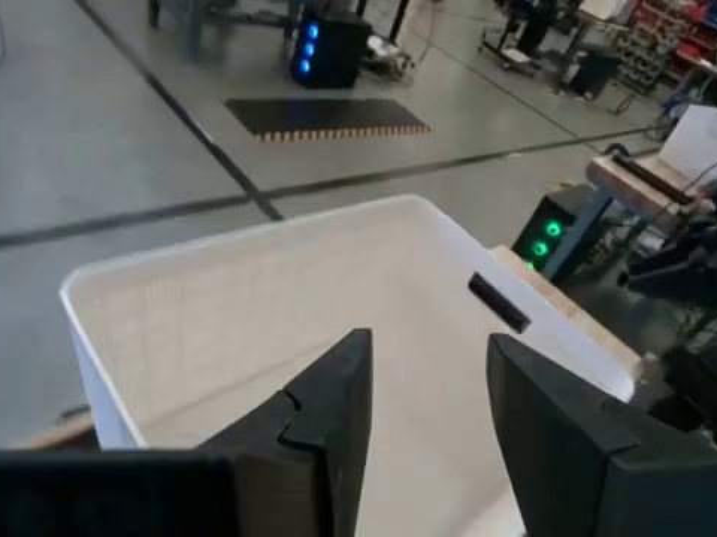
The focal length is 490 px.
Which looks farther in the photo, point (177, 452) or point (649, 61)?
point (649, 61)

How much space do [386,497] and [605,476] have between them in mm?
478

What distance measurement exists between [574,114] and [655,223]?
13.124ft

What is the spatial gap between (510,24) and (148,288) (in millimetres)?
5835

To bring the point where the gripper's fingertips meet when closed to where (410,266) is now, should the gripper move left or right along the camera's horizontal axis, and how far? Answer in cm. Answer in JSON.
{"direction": "right", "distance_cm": 4.3}

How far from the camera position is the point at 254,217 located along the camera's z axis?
2187 millimetres

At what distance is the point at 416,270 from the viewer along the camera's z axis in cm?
55.8

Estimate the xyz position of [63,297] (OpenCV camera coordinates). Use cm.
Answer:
(-18.0, 1.8, 30.8)

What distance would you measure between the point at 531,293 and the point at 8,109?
8.629 feet

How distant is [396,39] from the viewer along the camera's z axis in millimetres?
4473

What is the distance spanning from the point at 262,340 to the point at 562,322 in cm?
29.8

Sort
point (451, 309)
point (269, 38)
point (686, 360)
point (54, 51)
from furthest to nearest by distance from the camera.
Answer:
point (269, 38)
point (54, 51)
point (686, 360)
point (451, 309)

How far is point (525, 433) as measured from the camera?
82mm

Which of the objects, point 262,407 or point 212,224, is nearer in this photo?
point 262,407

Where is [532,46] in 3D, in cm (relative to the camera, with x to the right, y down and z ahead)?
(194.0, -247.1, 525.0)

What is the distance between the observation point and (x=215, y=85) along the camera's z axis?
120.34 inches

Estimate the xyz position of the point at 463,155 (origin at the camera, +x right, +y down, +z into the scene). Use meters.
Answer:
(0.744, -0.793, 3.365)

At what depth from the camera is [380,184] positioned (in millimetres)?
2711

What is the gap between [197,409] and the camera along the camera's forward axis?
49.1cm

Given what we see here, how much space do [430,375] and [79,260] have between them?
1.59 m

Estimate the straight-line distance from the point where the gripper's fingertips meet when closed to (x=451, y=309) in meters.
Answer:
0.44

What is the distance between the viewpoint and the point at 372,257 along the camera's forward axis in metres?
0.54

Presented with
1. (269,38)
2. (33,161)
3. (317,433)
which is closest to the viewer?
(317,433)

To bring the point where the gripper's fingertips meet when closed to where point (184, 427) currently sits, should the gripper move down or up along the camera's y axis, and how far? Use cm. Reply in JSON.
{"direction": "down", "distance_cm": 13.4}

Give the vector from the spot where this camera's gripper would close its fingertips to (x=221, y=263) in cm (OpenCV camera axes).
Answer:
(-12.7, -2.4, 28.9)

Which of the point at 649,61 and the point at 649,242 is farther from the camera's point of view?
the point at 649,61

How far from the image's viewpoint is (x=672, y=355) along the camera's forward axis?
65.1 cm
